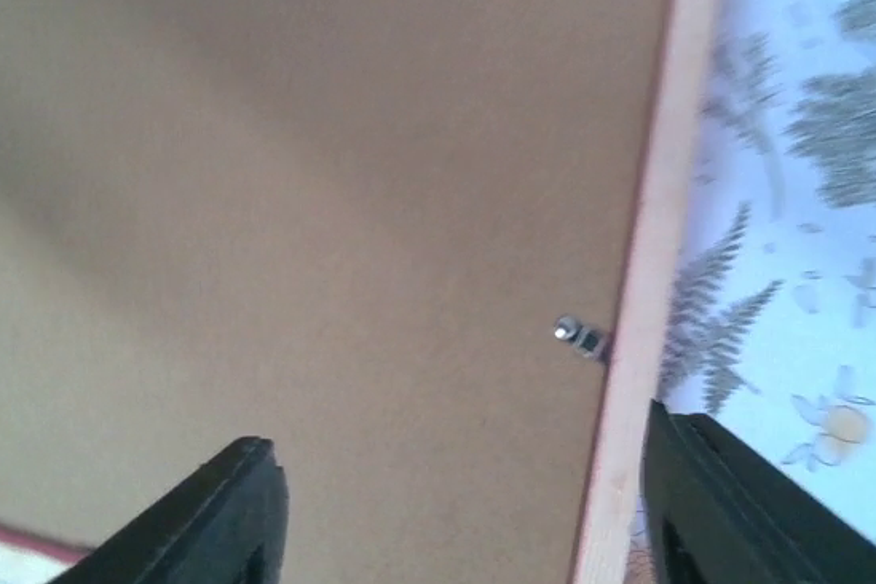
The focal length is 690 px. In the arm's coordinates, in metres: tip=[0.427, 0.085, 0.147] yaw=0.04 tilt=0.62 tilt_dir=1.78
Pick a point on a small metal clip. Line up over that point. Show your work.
Small metal clip: pixel (587, 339)
Going straight down, the gripper lands at: (519, 396)
Offset right in the picture ≈ 0.024 m
Offset up in the picture ≈ 0.019 m
Picture right, in the arm's axes = (cos(yaw), sin(yaw)) = (cos(0.04), sin(0.04)) = (0.999, 0.040)
Picture up, in the arm's axes = (-sin(yaw), cos(yaw)) = (-0.040, 0.999)
Move = offset right * picture right + offset up * picture up = 0.024 * (0.999, 0.040) + 0.019 * (-0.040, 0.999) = (0.023, 0.020) m
Target = tip + move = (0.427, 0.085) + (0.023, 0.020) = (0.450, 0.105) m
Distance to move = sqrt(0.023^2 + 0.020^2) = 0.030 m
Already lined up (within 0.02 m)? 0.030 >= 0.02, so no
